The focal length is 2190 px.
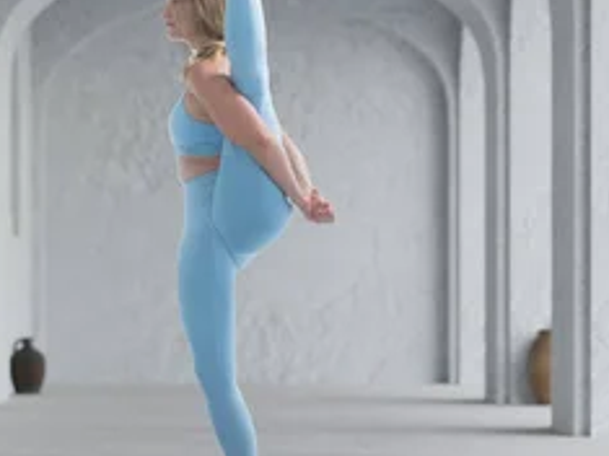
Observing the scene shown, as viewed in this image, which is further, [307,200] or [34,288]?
[34,288]

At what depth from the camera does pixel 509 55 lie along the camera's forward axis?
15.8 metres

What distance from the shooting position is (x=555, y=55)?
13.0 metres

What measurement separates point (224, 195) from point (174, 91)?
13.5 m

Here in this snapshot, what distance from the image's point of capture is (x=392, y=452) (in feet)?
37.1

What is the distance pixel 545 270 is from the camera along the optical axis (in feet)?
53.3

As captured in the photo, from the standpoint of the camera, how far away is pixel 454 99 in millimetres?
19741

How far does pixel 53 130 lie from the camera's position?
66.0 ft

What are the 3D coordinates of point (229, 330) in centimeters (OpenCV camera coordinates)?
(-23, 31, 672)

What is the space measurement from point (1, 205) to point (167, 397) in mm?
1995

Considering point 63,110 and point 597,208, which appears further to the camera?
point 63,110

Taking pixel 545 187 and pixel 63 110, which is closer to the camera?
pixel 545 187

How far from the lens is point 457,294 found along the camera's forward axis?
19.7m

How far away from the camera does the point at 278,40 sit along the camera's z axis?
65.4 feet

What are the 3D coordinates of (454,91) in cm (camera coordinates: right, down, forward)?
(135, -122, 1971)

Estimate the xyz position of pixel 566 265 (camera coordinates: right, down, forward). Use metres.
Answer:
(1.50, 0.22, 12.66)

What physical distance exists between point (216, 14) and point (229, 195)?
61cm

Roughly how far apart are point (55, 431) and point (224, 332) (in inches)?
246

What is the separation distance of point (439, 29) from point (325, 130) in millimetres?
1571

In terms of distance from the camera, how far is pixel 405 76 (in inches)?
797

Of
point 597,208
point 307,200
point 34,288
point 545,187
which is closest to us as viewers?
point 307,200

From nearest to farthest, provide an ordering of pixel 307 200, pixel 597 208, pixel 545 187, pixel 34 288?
pixel 307 200 → pixel 597 208 → pixel 545 187 → pixel 34 288

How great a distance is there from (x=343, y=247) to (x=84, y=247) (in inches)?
93.8
